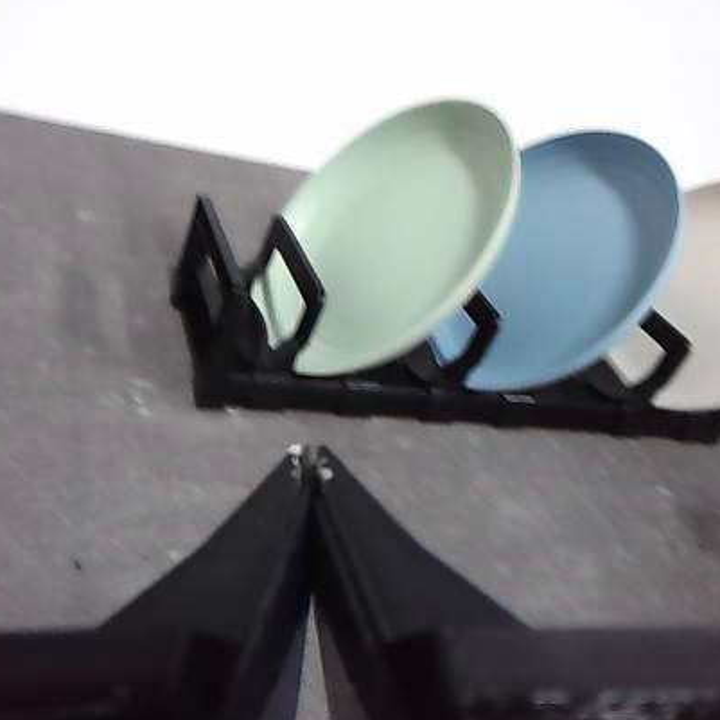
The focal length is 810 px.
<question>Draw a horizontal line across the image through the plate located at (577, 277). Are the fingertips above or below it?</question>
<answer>Below.</answer>
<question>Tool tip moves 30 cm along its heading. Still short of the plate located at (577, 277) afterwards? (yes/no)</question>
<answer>Yes.</answer>
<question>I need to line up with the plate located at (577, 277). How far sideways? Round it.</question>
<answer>0.17 m to the right.</answer>
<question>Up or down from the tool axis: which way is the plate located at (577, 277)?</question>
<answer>Down.</answer>
